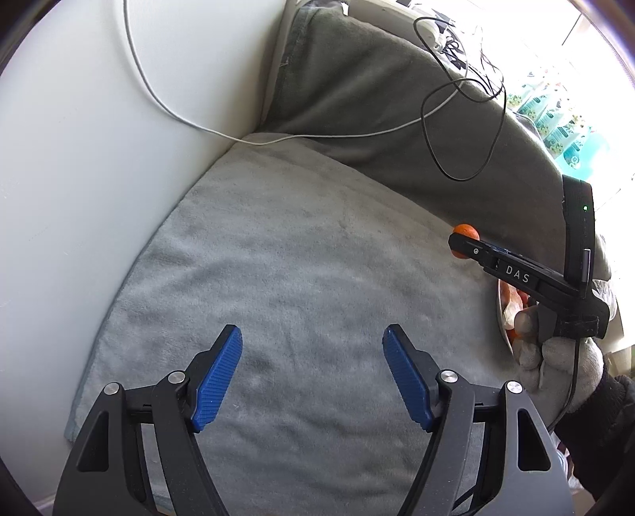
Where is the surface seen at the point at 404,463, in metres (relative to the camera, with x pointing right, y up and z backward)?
(0.092, -0.200, -0.171)

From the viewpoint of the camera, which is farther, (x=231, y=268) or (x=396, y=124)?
(x=396, y=124)

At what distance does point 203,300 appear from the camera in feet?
0.646

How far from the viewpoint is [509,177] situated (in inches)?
9.93

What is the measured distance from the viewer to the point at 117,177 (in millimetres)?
130

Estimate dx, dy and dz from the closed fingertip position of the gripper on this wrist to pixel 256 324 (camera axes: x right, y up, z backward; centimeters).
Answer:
(-4.9, -1.7, -7.1)

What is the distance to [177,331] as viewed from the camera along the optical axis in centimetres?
17.8

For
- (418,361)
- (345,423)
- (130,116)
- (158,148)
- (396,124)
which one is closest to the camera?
(418,361)

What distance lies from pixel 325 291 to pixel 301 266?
0.034 meters

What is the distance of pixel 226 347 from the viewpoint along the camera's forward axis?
0.095 m

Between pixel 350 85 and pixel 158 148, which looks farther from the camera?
pixel 350 85

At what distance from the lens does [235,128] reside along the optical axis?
0.271 metres

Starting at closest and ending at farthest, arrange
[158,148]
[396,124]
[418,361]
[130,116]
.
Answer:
[418,361], [130,116], [158,148], [396,124]

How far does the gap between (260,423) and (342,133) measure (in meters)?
0.363

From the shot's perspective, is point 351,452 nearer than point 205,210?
Yes

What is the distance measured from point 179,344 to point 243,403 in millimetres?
72

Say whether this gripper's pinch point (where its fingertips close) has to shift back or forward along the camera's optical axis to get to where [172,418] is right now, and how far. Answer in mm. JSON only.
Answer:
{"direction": "back", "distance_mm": 79}

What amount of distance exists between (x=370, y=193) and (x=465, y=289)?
18.6cm

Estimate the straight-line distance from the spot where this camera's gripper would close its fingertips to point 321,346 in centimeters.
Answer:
8.8

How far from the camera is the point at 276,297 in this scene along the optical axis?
218 mm

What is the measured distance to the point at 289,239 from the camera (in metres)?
0.247

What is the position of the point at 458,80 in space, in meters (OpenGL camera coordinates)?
(0.167, 0.210, -0.181)

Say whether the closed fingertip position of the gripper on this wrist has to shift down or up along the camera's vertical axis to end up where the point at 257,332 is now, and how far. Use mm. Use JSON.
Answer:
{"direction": "down", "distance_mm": 24}

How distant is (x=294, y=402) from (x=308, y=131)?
0.342m

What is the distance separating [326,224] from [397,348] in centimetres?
19.1

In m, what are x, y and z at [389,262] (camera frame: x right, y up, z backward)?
(0.087, 0.002, -0.270)

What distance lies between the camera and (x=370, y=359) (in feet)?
0.711
